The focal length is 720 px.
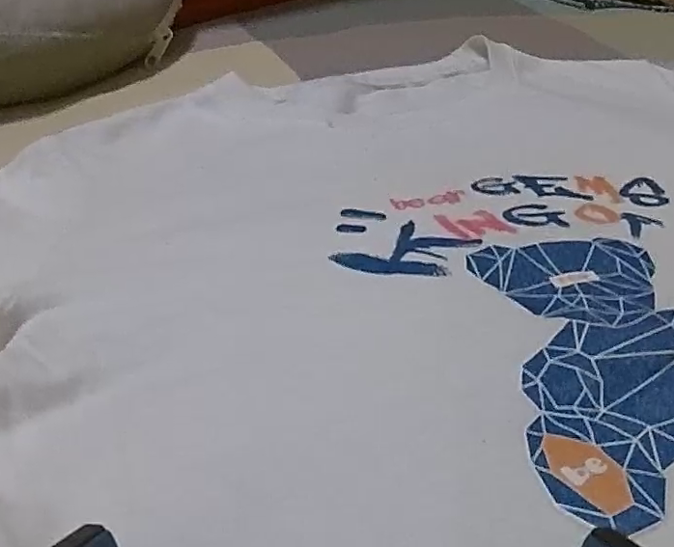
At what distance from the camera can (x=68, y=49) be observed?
0.40 metres

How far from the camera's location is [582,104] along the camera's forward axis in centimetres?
36.5

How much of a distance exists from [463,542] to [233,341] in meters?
0.10

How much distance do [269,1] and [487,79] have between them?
27.4 cm

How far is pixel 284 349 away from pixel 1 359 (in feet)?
0.29

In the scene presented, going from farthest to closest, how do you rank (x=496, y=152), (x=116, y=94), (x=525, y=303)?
(x=116, y=94), (x=496, y=152), (x=525, y=303)

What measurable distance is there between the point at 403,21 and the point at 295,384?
1.313ft

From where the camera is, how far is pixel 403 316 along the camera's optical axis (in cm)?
21.8

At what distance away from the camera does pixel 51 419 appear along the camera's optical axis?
18.6 cm

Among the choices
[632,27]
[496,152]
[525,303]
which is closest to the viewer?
[525,303]

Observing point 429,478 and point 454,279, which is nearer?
point 429,478

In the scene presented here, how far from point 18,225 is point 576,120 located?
0.27m

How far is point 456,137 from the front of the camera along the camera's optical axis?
0.33 m

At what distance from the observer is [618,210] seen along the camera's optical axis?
273 millimetres

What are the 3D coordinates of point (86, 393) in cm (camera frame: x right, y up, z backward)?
(-7.2, -3.3, -19.4)

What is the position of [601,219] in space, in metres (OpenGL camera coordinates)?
(0.102, 0.023, -0.267)

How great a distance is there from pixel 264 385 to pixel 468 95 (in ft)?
0.77

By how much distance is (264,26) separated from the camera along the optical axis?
523 mm

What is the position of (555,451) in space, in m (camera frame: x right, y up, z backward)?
(0.055, -0.044, -0.171)

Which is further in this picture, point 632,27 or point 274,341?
point 632,27

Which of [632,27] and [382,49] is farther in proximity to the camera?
[632,27]

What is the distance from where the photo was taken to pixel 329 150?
1.050 feet

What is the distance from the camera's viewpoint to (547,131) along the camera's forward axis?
1.102 feet
